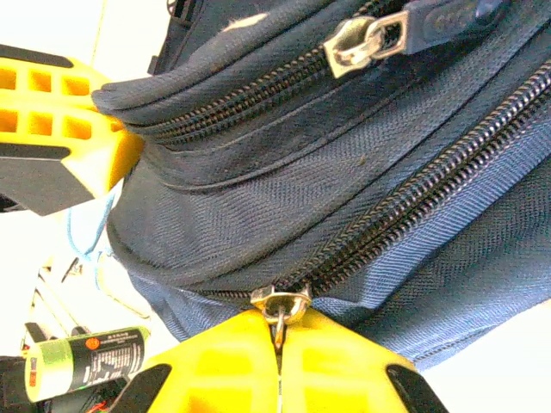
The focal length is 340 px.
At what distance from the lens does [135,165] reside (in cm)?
14.8

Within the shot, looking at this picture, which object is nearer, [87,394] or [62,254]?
[87,394]

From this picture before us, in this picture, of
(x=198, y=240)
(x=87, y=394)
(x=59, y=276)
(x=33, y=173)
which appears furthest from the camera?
(x=59, y=276)

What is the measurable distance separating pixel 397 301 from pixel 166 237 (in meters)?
0.073

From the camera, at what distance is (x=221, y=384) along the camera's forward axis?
0.193ft

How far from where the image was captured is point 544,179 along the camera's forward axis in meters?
0.083

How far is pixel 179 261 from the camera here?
0.104 m

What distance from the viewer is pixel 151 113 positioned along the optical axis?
0.309ft

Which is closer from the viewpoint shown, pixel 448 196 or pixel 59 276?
pixel 448 196

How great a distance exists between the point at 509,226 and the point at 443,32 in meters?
0.051

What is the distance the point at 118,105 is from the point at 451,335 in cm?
11.7

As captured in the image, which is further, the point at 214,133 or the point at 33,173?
the point at 33,173

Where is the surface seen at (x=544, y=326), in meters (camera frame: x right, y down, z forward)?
(0.132, 0.059, 0.163)

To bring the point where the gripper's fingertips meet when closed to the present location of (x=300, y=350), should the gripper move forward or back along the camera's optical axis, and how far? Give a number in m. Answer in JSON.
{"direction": "back", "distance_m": 0.025}

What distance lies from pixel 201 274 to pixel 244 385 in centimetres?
3.9

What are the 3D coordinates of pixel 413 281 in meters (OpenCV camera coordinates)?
(0.039, 0.021, 0.093)

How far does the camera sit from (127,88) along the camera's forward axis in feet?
0.327

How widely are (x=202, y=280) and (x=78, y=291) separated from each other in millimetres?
524

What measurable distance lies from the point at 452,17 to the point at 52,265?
2.328 ft

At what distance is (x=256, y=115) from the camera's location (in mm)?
91

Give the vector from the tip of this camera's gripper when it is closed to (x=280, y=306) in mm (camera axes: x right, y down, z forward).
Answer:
(0, -10, -14)

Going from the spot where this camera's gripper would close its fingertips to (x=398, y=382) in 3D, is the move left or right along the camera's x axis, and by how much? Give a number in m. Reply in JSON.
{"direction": "right", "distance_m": 0.020}

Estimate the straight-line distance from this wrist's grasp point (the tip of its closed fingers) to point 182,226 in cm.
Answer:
4.3

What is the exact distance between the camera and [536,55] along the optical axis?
76mm

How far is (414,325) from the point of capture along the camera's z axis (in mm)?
93

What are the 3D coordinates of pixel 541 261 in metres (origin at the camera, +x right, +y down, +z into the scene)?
(0.065, 0.013, 0.081)

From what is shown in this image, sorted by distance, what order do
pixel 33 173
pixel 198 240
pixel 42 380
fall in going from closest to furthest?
pixel 198 240 < pixel 33 173 < pixel 42 380
